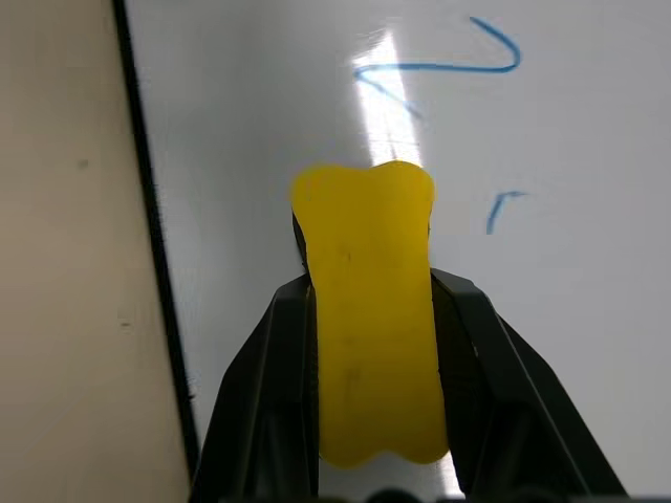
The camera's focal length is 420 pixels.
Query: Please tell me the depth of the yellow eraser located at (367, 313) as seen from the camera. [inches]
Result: approximately 3in
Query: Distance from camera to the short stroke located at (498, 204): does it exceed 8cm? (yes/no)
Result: yes
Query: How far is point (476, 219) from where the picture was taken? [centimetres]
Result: approximately 12cm
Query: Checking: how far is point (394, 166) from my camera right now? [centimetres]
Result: approximately 9cm
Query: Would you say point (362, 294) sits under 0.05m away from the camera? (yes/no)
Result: no
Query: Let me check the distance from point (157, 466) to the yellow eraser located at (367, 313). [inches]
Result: approximately 3in
